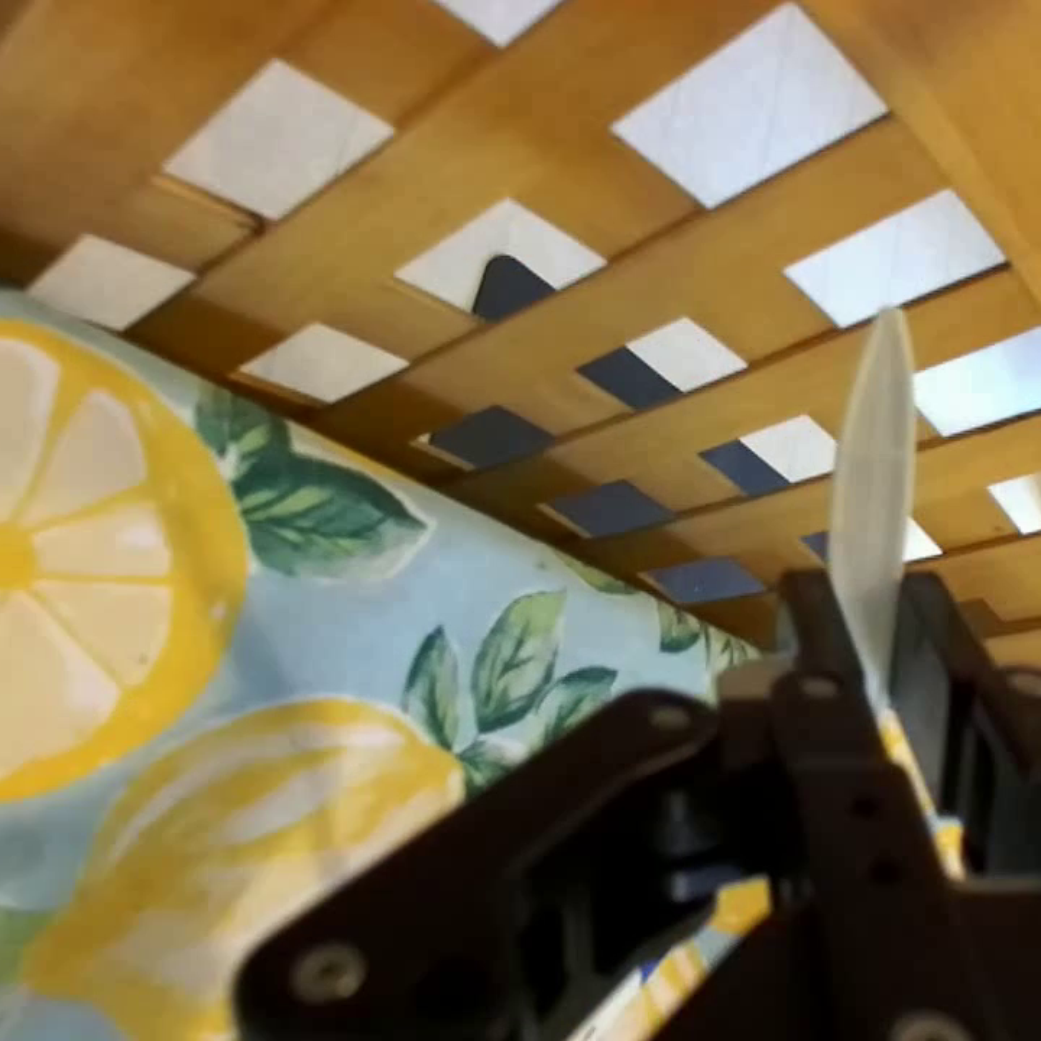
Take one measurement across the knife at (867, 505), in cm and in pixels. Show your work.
Real size: about 1.3 cm
Opposite edges: (829, 504), (913, 508)
Apparent size = sqrt((913 - 829)^2 + (508 - 504)^2) = 84 px
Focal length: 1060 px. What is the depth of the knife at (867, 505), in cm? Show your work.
Distance = focal length * real size / apparent size = 1060 * 1.3 / 84 = 16.4 cm
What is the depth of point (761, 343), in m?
0.265
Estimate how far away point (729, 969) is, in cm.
8.8
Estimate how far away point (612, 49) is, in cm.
17.5
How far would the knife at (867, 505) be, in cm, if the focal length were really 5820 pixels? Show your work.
Distance = focal length * real size / apparent size = 5820 * 1.3 / 84 = 90.1 cm
